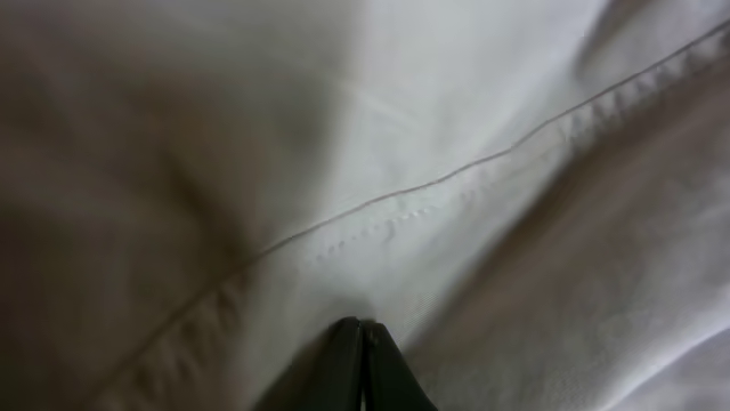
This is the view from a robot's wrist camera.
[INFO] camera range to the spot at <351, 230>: 0.10 metres.
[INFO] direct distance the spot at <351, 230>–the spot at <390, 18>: 0.06 metres.
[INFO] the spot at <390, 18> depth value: 0.10 metres.
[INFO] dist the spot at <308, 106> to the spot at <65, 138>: 0.05 metres.
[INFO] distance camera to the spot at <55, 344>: 0.08 metres.
